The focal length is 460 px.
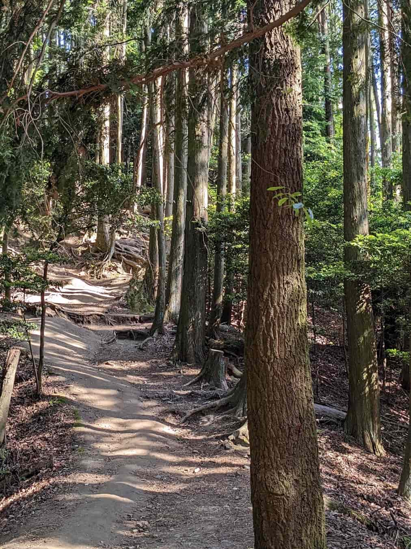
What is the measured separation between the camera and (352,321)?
8.84 metres

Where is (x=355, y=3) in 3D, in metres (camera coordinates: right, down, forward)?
(1.40, -2.53, 4.31)

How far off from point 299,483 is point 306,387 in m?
0.74

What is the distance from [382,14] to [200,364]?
9.41 meters

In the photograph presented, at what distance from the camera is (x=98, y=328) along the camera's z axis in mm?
15914

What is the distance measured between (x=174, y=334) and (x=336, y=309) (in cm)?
511

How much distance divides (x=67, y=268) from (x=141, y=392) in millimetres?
14297

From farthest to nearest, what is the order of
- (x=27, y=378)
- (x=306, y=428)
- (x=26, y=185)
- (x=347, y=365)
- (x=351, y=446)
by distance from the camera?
1. (x=347, y=365)
2. (x=27, y=378)
3. (x=351, y=446)
4. (x=26, y=185)
5. (x=306, y=428)

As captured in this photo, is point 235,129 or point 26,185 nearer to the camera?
point 235,129

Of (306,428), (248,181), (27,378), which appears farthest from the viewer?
(248,181)

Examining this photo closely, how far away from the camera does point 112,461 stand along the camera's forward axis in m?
6.84

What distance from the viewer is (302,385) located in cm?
371

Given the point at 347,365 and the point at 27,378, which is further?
the point at 347,365

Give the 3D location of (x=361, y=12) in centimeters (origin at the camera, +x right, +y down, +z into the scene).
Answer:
(265, -444, 785)

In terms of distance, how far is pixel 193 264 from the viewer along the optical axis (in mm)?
12195

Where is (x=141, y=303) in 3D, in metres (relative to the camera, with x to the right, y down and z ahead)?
(-2.53, 1.15, 18.23)

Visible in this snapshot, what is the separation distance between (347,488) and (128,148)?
2804 centimetres

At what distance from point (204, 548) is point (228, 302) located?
1105 cm

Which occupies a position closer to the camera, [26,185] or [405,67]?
[405,67]

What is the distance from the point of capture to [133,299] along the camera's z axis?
58.7ft

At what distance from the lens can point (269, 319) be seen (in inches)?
145

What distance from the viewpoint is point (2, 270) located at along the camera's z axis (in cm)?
802

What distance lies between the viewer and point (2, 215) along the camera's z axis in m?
4.29
